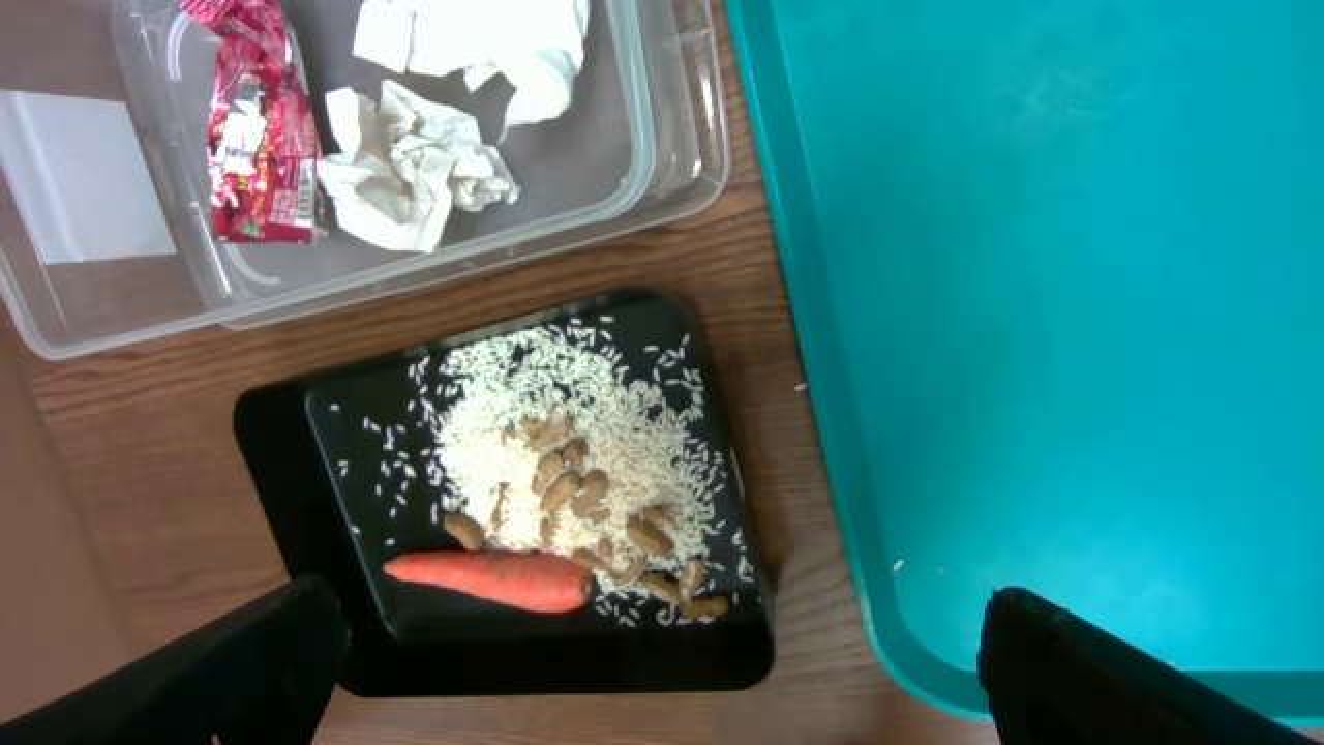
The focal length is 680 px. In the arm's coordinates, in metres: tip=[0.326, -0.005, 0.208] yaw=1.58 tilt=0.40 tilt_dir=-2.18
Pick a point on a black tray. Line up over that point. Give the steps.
Black tray: at (443, 642)
Where the gripper would land: (817, 353)
Gap right in the image ≈ -0.210 m
Gap up in the image ≈ -0.195 m
Image right, in the arm's axes = (cos(yaw), sin(yaw)) = (cos(1.58), sin(1.58)) = (-0.009, 1.000)
Image up, in the arm's axes = (-sin(yaw), cos(yaw)) = (-1.000, -0.009)
Move = gap right · image right + gap up · image up = -0.210 · (-0.009, 1.000) + (-0.195) · (-1.000, -0.009) = (0.197, -0.208) m
New position = tip + move = (0.326, -0.005) + (0.197, -0.208) = (0.523, -0.213) m
Distance to move = √(0.197² + (-0.208)²) = 0.286 m
Lined up to begin with (within 0.02 m)? 0.286 ≥ 0.02, so no
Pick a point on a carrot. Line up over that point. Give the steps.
Carrot: at (540, 582)
Where the gripper would land: (817, 353)
Gap right in the image ≈ -0.131 m
Gap up in the image ≈ -0.129 m
Image right, in the arm's axes = (cos(yaw), sin(yaw)) = (cos(1.58), sin(1.58)) = (-0.009, 1.000)
Image up, in the arm's axes = (-sin(yaw), cos(yaw)) = (-1.000, -0.009)
Move = gap right · image right + gap up · image up = -0.131 · (-0.009, 1.000) + (-0.129) · (-1.000, -0.009) = (0.130, -0.130) m
New position = tip + move = (0.326, -0.005) + (0.130, -0.130) = (0.456, -0.135) m
Distance to move = √(0.130² + (-0.130)²) = 0.184 m
Lined up to begin with (within 0.02 m)? 0.184 ≥ 0.02, so no
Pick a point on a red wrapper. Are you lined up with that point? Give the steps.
Red wrapper: at (263, 152)
Where the gripper would land: (817, 353)
Gap right in the image ≈ -0.272 m
Gap up in the image ≈ 0.085 m
Image right, in the arm's axes = (cos(yaw), sin(yaw)) = (cos(1.58), sin(1.58)) = (-0.009, 1.000)
Image up, in the arm's axes = (-sin(yaw), cos(yaw)) = (-1.000, -0.009)
Move = gap right · image right + gap up · image up = -0.272 · (-0.009, 1.000) + 0.085 · (-1.000, -0.009) = (-0.083, -0.273) m
New position = tip + move = (0.326, -0.005) + (-0.083, -0.273) = (0.243, -0.278) m
Distance to move = √((-0.083)² + (-0.273)²) = 0.285 m
Lined up (within 0.02 m)? 0.285 ≥ 0.02, so no
